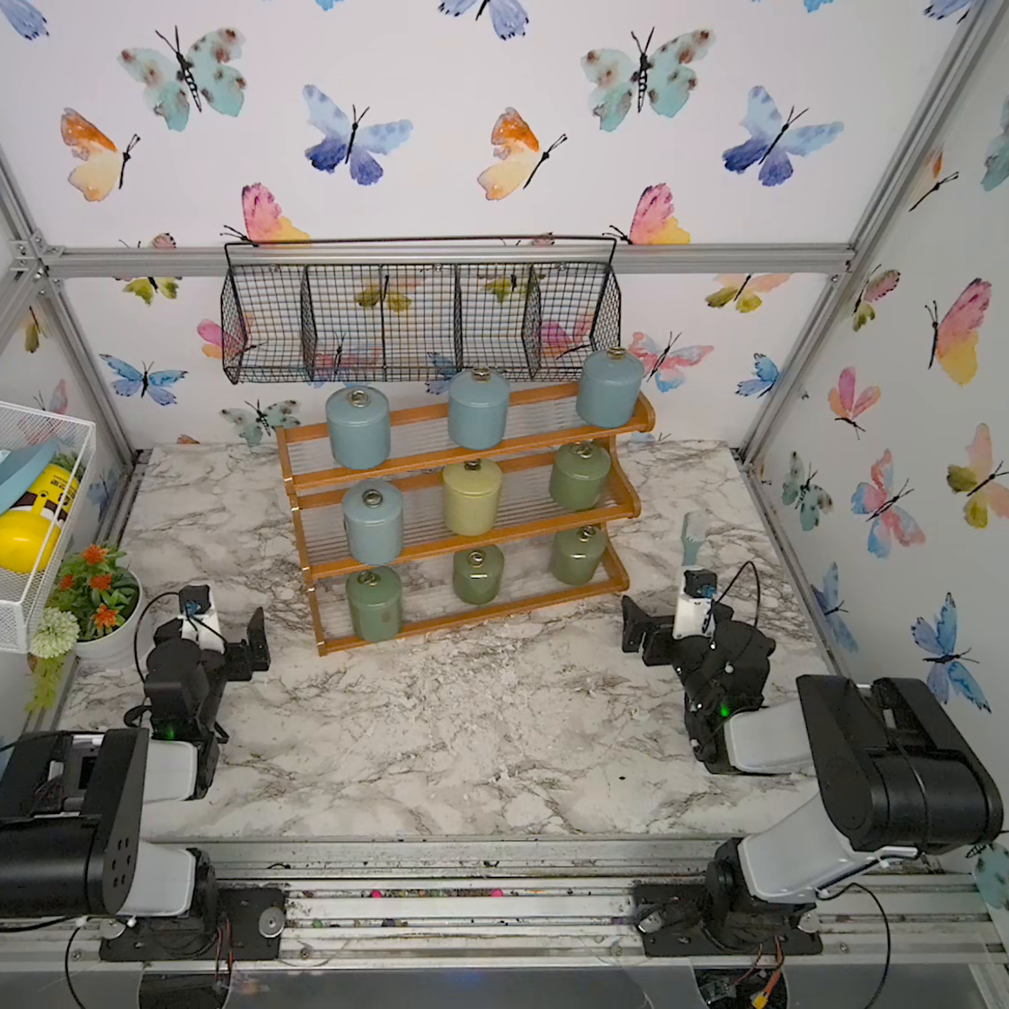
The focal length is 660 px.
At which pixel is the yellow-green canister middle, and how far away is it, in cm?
(472, 488), 86.7 cm
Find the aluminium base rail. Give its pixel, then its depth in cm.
(345, 899), 78.1 cm
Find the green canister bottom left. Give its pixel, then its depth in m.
(374, 592), 0.923 m
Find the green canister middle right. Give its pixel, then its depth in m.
(578, 474), 0.910 m
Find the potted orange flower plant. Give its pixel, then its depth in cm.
(94, 615), 86.4 cm
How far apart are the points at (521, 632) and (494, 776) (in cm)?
22.0
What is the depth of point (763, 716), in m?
0.644
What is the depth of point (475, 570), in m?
0.965
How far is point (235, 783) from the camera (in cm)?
86.1
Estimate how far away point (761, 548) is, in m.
1.101
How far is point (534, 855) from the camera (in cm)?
82.1
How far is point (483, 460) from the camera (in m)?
0.886
